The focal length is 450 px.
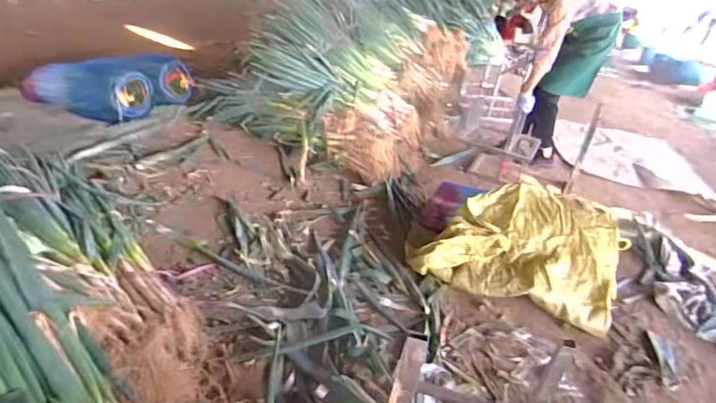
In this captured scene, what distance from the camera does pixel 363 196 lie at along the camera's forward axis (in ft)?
7.245

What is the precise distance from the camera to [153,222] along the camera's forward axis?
1.744 m

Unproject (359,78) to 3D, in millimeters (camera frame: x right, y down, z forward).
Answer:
(9, -725, 2616)

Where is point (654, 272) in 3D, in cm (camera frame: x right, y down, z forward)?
(122.4, 29.5, 184.0)

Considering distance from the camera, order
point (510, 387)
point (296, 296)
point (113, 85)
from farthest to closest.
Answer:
point (113, 85) → point (296, 296) → point (510, 387)

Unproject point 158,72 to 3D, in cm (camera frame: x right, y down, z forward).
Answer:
(-118.0, -76.0, 262.7)

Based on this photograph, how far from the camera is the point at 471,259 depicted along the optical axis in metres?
1.604

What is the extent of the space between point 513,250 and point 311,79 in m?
1.487

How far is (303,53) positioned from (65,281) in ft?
5.946

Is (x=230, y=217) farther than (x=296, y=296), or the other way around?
(x=230, y=217)

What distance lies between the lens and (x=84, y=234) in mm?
1237

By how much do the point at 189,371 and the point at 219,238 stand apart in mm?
695

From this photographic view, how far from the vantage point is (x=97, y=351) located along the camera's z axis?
92.4 cm

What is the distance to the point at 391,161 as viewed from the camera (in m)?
2.420

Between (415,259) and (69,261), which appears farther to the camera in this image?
(415,259)

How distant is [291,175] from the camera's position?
2.350m

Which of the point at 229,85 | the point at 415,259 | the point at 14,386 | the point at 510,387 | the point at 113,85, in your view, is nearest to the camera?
the point at 14,386

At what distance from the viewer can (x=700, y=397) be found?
1.257m

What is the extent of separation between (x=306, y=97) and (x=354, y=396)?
1797 mm

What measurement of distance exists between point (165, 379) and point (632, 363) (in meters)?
1.315

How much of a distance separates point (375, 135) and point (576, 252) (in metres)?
1.197

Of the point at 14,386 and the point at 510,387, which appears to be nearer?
the point at 14,386

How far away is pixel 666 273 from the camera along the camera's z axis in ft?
5.995
